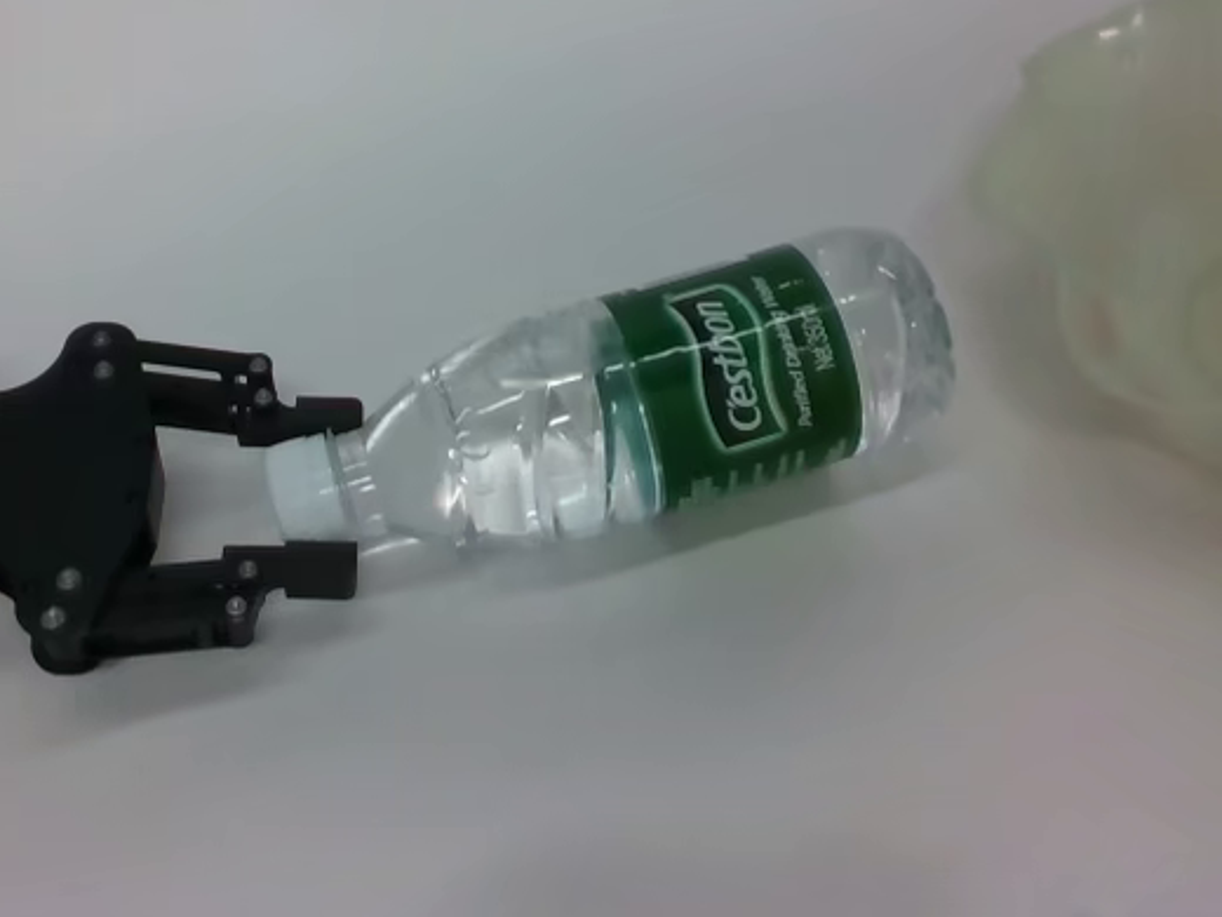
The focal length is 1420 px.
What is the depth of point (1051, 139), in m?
0.42
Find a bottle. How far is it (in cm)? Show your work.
Position in the image: (701, 386)
Opposite edges: (276, 508), (942, 315)
Apparent size = sqrt((942 - 276)^2 + (508 - 315)^2) = 693 px
True size ≈ 17.3 cm
Depth = focal length * true size / apparent size = 1420 * 17.3 / 693 = 35.4 cm
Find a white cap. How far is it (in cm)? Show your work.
Position in the image: (306, 492)
Opposite edges: (270, 499), (339, 484)
Apparent size = sqrt((339 - 270)^2 + (499 - 484)^2) = 71 px
True size ≈ 1.8 cm
Depth = focal length * true size / apparent size = 1420 * 1.8 / 71 = 36.0 cm
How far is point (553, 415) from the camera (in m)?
0.34
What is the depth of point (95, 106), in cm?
57.3
